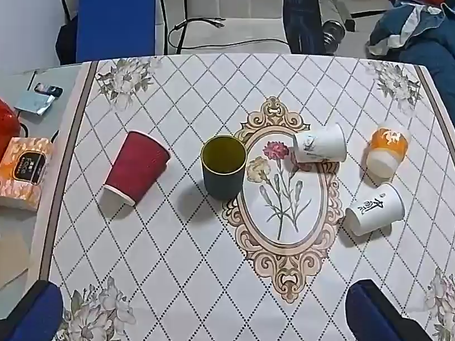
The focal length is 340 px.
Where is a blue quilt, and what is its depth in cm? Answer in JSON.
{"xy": [448, 47], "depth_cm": 133.2}
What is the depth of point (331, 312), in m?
0.495
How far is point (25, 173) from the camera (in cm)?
58.4
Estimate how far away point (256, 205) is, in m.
0.590
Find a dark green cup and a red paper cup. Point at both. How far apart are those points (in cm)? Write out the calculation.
Dark green cup: pixel (224, 156), depth ≈ 54.9 cm
Red paper cup: pixel (140, 163), depth ≈ 56.4 cm
Gap across the image ≈ 13.8 cm
Depth gap = 56.4 - 54.9 = 1.5 cm
Straight-line distance = √(gap across the image² + depth gap²) = √(13.8² + 1.5²) = 13.9 cm
